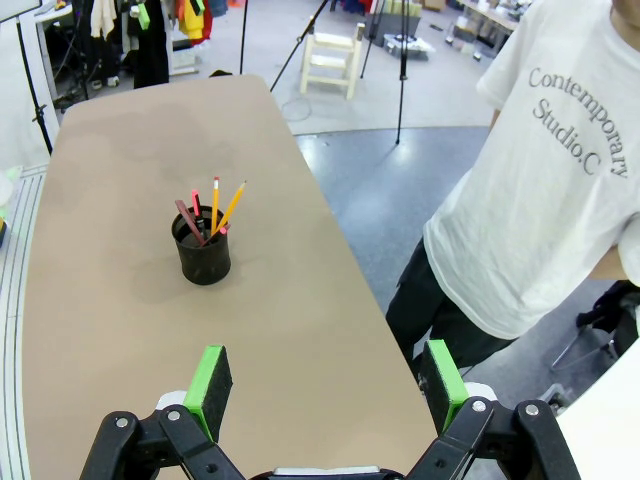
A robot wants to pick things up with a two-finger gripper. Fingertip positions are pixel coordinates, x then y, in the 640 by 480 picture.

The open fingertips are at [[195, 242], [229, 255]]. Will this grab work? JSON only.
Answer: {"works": true}

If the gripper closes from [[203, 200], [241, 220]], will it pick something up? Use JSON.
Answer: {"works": true}

